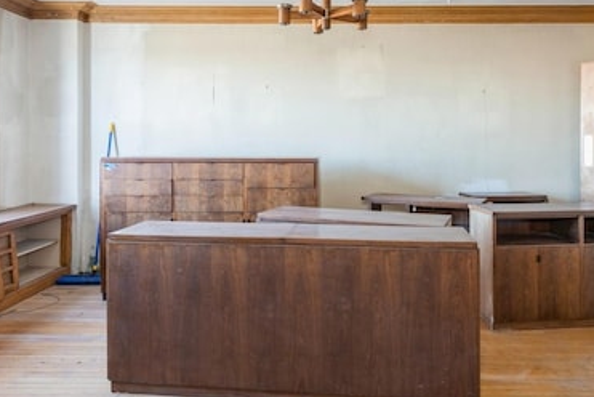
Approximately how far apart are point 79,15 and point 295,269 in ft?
12.2

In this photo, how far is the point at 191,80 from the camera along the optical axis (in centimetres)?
450

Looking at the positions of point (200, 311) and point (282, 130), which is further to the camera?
point (282, 130)

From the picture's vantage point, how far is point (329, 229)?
2398 mm

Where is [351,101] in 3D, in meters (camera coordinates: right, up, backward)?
(0.56, 0.99, -4.40)

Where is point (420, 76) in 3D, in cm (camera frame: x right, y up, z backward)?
(125, 124, -431)

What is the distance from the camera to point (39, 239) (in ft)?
14.9

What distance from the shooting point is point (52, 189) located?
461cm

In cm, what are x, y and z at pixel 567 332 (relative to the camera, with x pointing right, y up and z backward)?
(187, -91, -307)

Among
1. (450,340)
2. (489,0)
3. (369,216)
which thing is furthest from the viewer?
(489,0)

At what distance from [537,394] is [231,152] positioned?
10.7 ft

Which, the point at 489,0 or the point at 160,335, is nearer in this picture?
the point at 160,335

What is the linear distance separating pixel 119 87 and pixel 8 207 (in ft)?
4.92

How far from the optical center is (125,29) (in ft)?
14.7

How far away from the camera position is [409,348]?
2158mm

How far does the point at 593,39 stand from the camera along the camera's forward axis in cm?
410

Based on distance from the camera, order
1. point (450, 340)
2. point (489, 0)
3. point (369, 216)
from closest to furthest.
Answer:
point (450, 340) < point (369, 216) < point (489, 0)

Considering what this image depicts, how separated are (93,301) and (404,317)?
289 centimetres

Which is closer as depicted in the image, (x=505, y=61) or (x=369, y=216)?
(x=369, y=216)

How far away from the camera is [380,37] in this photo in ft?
14.1

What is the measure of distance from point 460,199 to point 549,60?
173 centimetres

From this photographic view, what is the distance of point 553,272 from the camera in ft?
10.2

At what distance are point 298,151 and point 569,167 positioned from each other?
273cm
